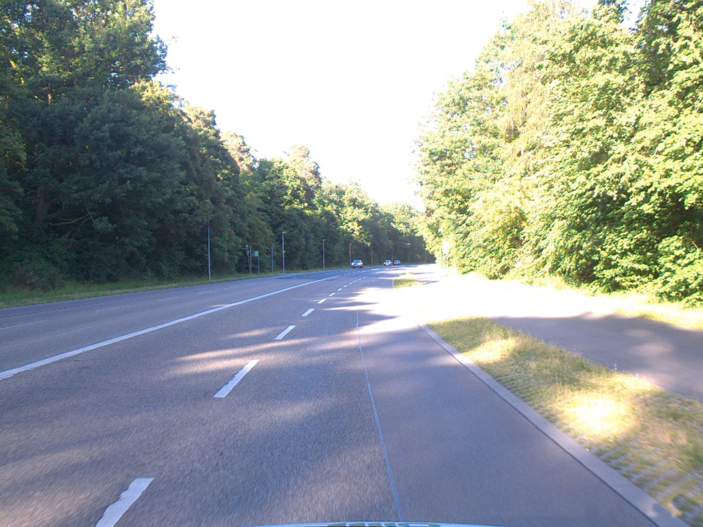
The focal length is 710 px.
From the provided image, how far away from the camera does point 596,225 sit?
26.6m

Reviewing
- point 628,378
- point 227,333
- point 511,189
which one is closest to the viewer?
point 628,378

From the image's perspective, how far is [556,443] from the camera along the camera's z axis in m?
6.11

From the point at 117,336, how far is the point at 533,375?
27.7 ft

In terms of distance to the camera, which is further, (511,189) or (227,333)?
(511,189)

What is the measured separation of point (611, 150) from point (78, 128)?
25570 mm

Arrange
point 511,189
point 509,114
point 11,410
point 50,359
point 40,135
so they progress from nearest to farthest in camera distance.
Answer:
1. point 11,410
2. point 50,359
3. point 40,135
4. point 511,189
5. point 509,114

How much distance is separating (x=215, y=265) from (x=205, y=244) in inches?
420

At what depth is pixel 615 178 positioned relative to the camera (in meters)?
23.3

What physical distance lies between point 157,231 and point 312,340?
41352 millimetres

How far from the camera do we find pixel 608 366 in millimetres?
10208

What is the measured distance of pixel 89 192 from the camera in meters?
37.0

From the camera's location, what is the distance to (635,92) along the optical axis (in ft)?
67.7

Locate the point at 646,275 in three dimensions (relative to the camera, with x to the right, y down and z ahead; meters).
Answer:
(9.77, 0.38, 23.55)

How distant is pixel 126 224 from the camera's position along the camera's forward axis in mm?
42234

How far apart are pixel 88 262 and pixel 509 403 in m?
37.7

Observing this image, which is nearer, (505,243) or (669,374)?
(669,374)

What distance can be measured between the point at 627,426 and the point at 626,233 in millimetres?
17914

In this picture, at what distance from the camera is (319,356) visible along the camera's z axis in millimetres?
11508

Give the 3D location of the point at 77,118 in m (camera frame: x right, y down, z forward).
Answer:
(-13.50, -6.83, 34.84)

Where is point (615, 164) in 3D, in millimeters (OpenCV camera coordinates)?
(7104, -2540, 19104)

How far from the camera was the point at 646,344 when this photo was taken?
503 inches
